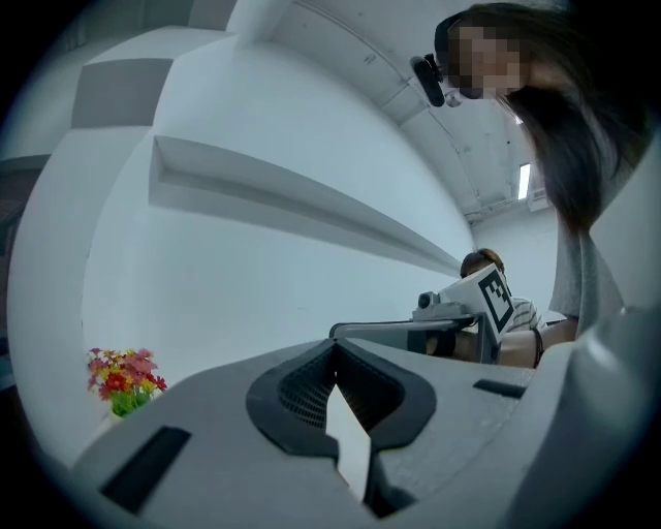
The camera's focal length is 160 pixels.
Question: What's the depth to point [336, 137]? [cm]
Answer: 66.3

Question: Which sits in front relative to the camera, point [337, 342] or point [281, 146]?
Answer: point [337, 342]

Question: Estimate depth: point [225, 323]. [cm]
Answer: 41.5

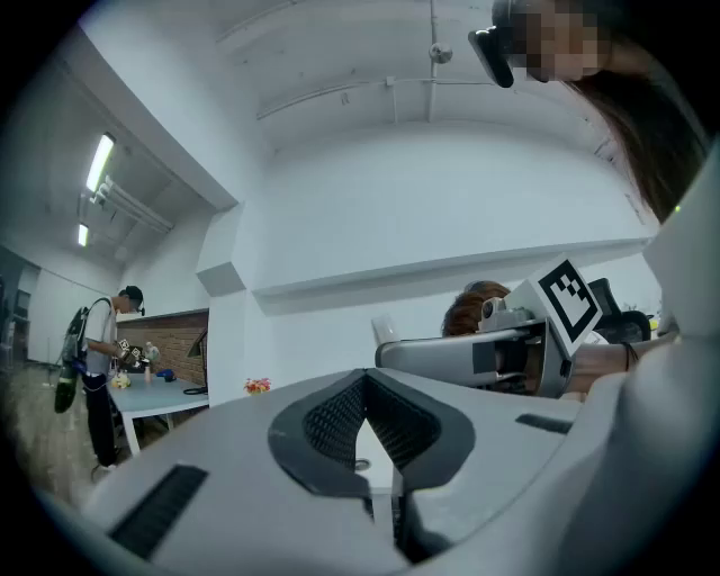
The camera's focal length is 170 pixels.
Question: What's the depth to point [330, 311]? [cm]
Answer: 105.0

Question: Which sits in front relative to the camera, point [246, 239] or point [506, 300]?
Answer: point [506, 300]

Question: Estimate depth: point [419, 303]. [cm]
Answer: 96.4

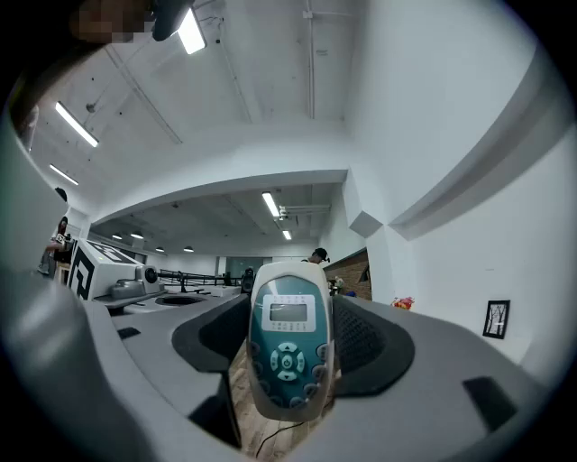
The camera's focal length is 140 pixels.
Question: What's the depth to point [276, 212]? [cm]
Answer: 390.4

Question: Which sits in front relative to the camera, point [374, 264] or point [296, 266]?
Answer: point [296, 266]

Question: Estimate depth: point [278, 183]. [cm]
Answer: 153.4

